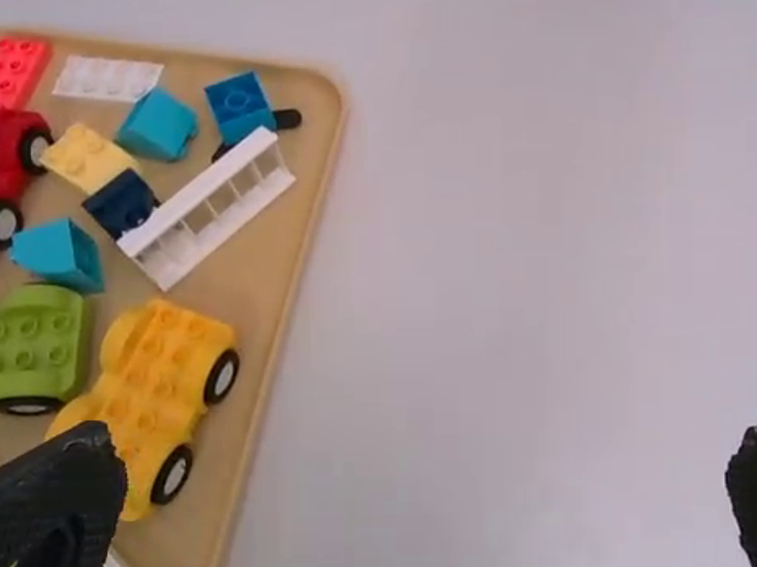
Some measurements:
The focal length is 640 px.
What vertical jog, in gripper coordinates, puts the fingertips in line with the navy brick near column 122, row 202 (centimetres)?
Go 6.1 centimetres down.

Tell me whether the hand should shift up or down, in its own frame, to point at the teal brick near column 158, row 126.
Move the gripper down.

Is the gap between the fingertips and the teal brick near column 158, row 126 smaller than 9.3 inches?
no

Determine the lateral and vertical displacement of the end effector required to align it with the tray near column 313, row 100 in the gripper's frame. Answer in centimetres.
To center the tray near column 313, row 100 on the tool axis, the gripper moves 6.8 centimetres left and 3.0 centimetres down.

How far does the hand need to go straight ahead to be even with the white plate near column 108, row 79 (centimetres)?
That'd be 33.3 centimetres.

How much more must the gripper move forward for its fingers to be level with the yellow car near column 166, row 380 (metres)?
Estimated 0.170 metres.

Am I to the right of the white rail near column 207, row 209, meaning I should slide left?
yes

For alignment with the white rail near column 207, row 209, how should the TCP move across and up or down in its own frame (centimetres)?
It's 11.5 centimetres left and 6.7 centimetres down in the gripper's frame.

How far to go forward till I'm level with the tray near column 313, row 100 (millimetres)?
Roughly 327 millimetres ahead of the tips.

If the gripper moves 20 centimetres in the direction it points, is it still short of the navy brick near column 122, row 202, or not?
yes

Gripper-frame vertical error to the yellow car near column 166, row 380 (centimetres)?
You'd move 12.4 centimetres down.

